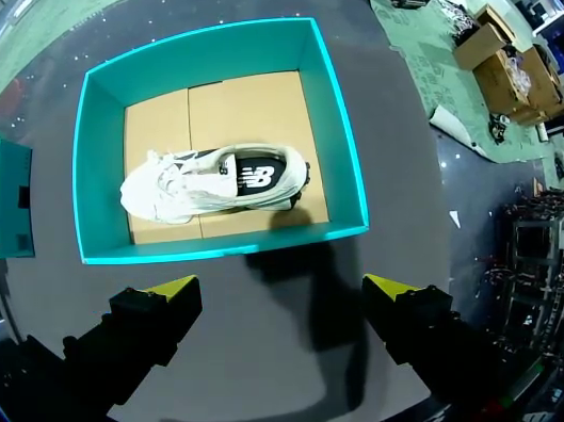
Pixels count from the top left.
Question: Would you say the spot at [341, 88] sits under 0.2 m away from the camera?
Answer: Nope

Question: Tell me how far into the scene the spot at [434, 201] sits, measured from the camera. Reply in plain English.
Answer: It's roughly 0.394 m from the lens.

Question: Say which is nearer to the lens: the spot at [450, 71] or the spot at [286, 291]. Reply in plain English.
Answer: The spot at [286, 291], it seems.

